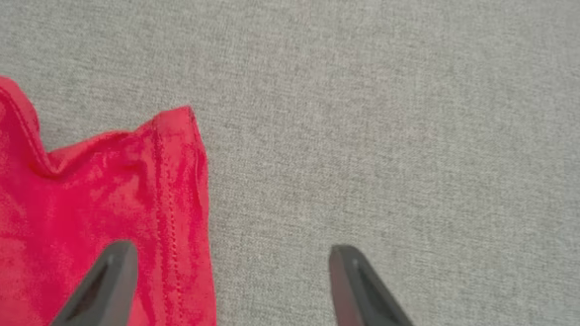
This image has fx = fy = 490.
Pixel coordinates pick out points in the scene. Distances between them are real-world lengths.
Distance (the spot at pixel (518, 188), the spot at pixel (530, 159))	2.0 cm.
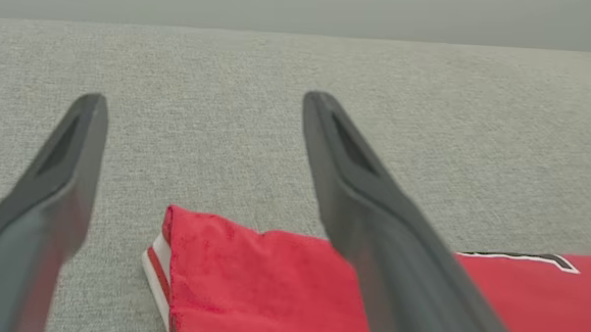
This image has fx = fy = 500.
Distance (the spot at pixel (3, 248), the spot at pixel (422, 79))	41.7 cm.
